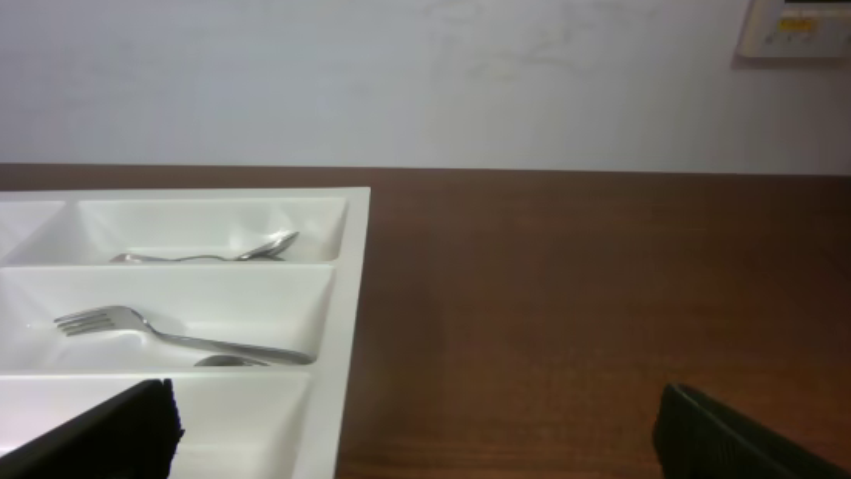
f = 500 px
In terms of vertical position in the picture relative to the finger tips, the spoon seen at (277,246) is further up.
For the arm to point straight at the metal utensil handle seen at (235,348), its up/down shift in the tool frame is 0.148 meters down.
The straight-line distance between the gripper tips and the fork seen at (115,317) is 0.341 meters.
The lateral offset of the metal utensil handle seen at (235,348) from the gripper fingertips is 0.121 meters left.
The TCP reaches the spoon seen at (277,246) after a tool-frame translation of 0.123 meters left, 0.136 meters down and 0.329 meters forward.
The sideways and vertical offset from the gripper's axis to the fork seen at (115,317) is 0.215 meters left and 0.141 meters down.
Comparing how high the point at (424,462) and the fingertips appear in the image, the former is lower.
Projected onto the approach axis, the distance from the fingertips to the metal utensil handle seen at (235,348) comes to 0.201 meters.
